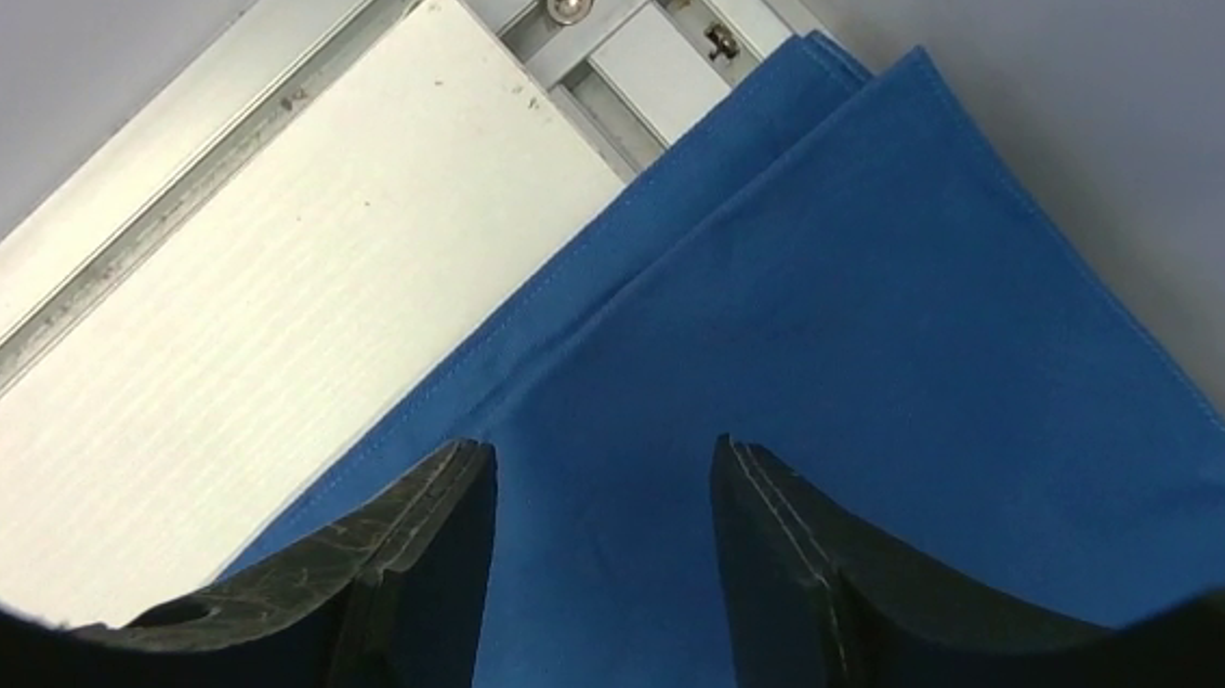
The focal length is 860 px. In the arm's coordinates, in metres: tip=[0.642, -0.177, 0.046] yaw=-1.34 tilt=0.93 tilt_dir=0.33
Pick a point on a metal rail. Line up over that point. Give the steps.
Metal rail: at (622, 27)
Going straight down, the gripper lands at: (607, 439)
Error right in the image ≈ 0.002 m
Error up in the image ≈ 0.094 m
Image right, in the arm's axes = (cos(yaw), sin(yaw)) = (cos(-1.34), sin(-1.34)) = (0.229, -0.973)
Image up, in the arm's axes = (-sin(yaw), cos(yaw)) = (0.973, 0.229)
Move = error right × image right + error up × image up = 0.002 × (0.229, -0.973) + 0.094 × (0.973, 0.229) = (0.092, 0.020) m
Goal = tip + move = (0.642, -0.177) + (0.092, 0.020) = (0.734, -0.157) m
Distance to move = √(0.092² + 0.020²) = 0.094 m
Lined up already (within 0.02 m)? 0.094 ≥ 0.02, so no
